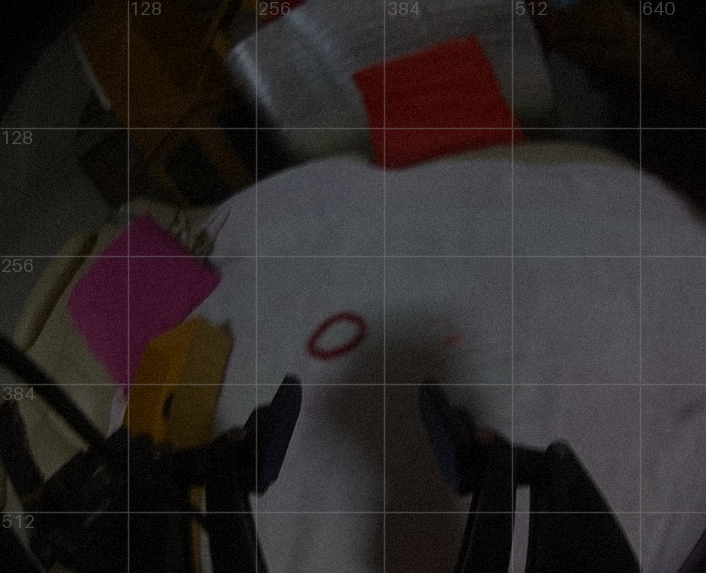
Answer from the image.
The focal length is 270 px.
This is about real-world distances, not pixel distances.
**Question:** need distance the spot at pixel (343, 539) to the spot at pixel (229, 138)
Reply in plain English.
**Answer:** Measured point to point, the spot at pixel (343, 539) and the spot at pixel (229, 138) are 1074 millimeters apart.

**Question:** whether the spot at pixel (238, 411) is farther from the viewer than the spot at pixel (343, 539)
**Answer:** yes

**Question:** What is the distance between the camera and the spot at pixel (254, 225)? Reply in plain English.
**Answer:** The camera is separated from the spot at pixel (254, 225) by 576 millimeters.

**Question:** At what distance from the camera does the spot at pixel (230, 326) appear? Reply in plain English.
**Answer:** The camera sees the spot at pixel (230, 326) at a depth of 392 millimeters.

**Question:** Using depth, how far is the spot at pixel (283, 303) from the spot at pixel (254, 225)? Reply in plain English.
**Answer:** The spot at pixel (283, 303) and the spot at pixel (254, 225) sit about 311 millimeters from each other.

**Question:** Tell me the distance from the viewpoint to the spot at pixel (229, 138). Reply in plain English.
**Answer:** The depth at the spot at pixel (229, 138) is 740 millimeters.

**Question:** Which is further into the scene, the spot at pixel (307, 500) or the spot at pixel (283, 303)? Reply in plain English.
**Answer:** Comparing the spot at pixel (307, 500) with the spot at pixel (283, 303), the object at greater depth is the spot at pixel (283, 303).

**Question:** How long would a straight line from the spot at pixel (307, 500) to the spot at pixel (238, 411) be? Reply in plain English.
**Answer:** The actual distance between the spot at pixel (307, 500) and the spot at pixel (238, 411) is close to 144 millimeters.

